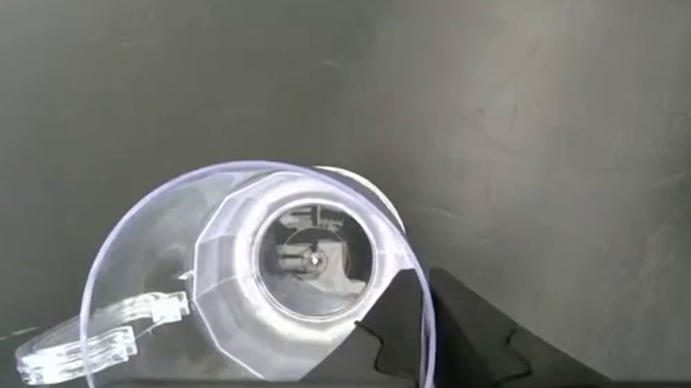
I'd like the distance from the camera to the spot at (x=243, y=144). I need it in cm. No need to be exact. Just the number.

18

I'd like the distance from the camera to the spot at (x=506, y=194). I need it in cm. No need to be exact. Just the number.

18

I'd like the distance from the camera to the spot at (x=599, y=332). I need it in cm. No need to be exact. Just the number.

17

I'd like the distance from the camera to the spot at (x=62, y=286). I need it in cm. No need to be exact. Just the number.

19

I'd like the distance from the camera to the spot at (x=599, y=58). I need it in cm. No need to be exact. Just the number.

17

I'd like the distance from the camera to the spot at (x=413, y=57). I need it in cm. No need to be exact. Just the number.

18

